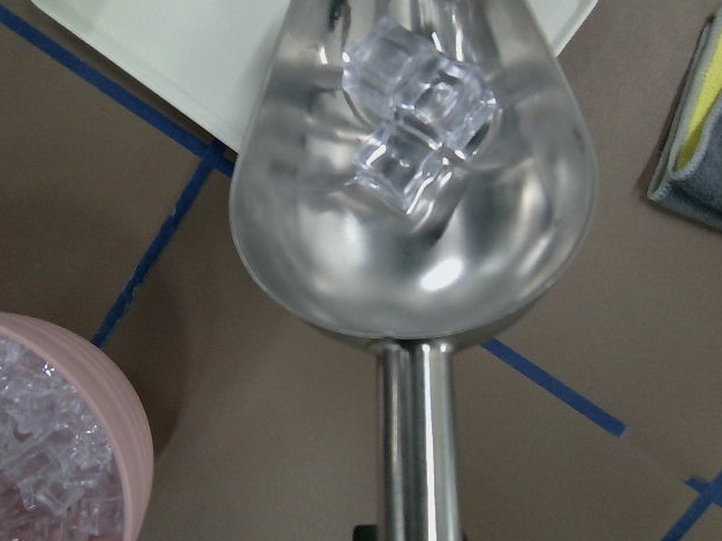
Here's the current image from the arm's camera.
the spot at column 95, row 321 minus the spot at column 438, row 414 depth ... 26 centimeters
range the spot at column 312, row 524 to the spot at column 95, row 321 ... 21 centimeters
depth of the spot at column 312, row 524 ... 37 centimeters
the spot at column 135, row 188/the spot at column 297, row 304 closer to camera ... the spot at column 297, row 304
